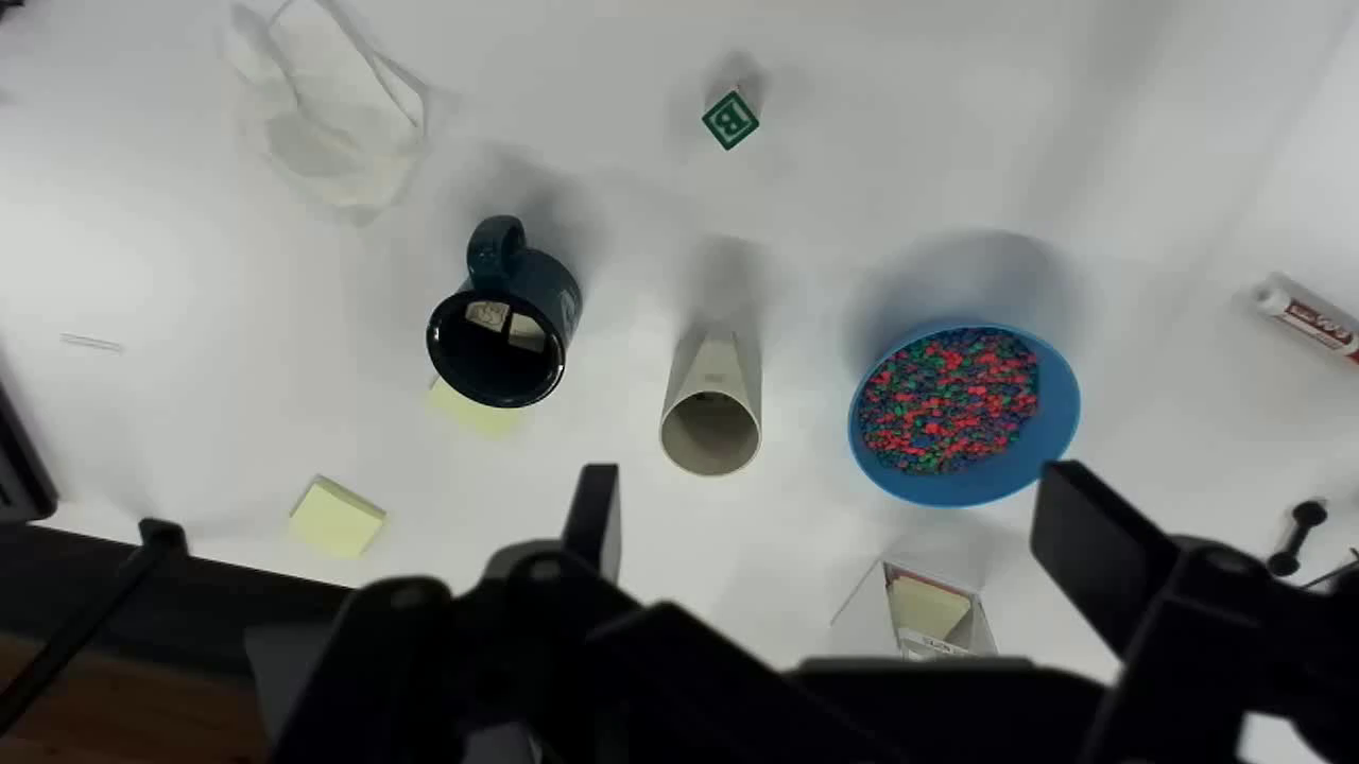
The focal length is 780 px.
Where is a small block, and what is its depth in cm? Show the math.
Pixel: (337, 521)
Endpoints: (300, 500), (370, 541)
Span in pixels = √((370 − 300)² + (541 − 500)²) = 81 px
Real span ≈ 8.2 cm
Depth = focal length × real span ÷ span in pixels = 780 × 8.2 ÷ 81 = 79.0 cm
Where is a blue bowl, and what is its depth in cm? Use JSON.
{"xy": [1002, 473], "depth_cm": 64.5}
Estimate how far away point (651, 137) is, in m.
0.58
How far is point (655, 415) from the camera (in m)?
0.71
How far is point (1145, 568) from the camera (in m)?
0.12
